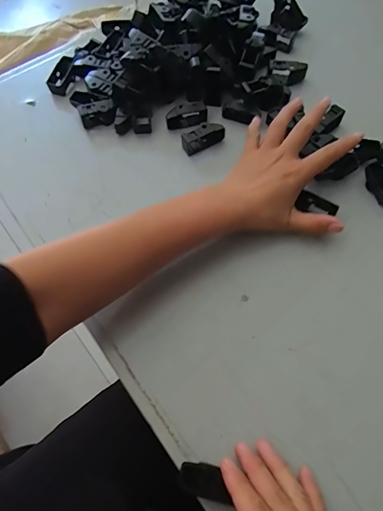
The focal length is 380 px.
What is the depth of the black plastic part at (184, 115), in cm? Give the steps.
Edge pixels: (165, 118), (207, 111)
Actual span ≈ 5.0 cm
Apparent span = √((207 − 165)² + (118 − 111)²) = 43 px
Distance = focal length × actual span ÷ apparent span = 380 × 5.0 ÷ 43 = 44.2 cm
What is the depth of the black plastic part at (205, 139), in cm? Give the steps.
Edge pixels: (182, 147), (224, 127)
Actual span ≈ 5.3 cm
Apparent span = √((224 − 182)² + (147 − 127)²) = 47 px
Distance = focal length × actual span ÷ apparent span = 380 × 5.3 ÷ 47 = 42.9 cm
